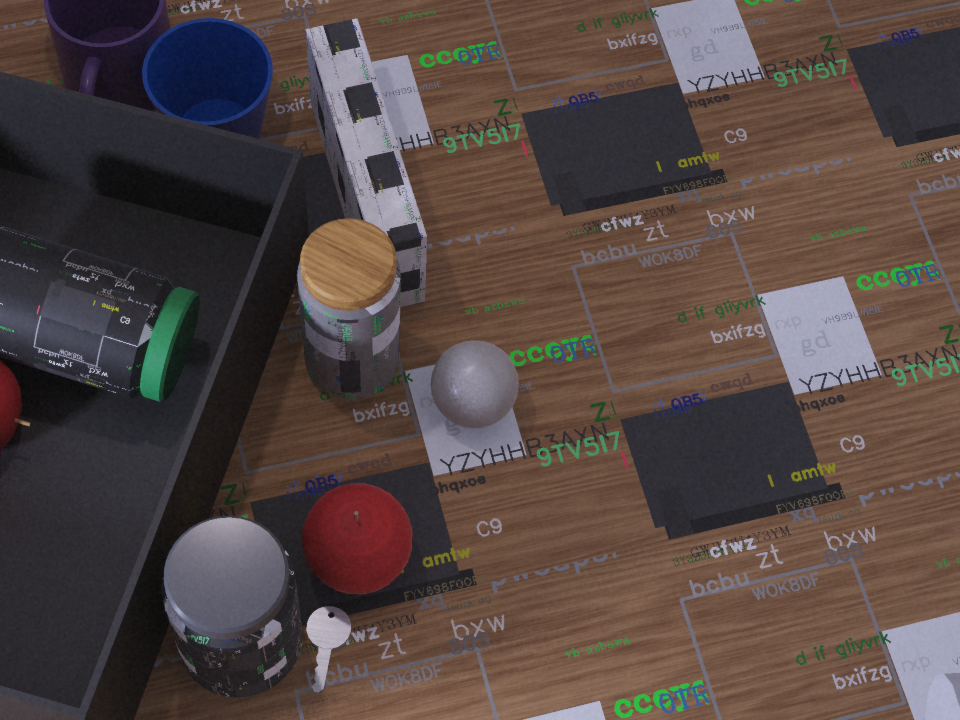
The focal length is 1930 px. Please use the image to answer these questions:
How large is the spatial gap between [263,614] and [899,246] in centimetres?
53.5

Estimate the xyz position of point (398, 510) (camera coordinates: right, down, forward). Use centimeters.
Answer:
(-5.0, 9.2, 117.8)

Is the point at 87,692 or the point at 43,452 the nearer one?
the point at 87,692

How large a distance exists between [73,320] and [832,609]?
19.88 inches

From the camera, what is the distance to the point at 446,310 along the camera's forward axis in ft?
4.26

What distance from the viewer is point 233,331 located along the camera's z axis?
1152mm

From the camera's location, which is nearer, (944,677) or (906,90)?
(944,677)

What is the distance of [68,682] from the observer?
3.840ft

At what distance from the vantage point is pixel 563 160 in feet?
4.45

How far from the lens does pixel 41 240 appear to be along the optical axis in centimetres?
121.0

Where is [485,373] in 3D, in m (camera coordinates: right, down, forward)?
(0.003, 0.009, 1.217)

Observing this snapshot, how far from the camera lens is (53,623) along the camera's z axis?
3.894ft

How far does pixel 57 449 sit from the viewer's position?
1239 millimetres

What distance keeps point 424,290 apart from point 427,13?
0.24 m

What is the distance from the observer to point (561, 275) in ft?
4.32

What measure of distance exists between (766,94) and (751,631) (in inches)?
15.99

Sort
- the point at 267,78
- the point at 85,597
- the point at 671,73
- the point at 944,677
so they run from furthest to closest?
the point at 671,73 → the point at 267,78 → the point at 85,597 → the point at 944,677
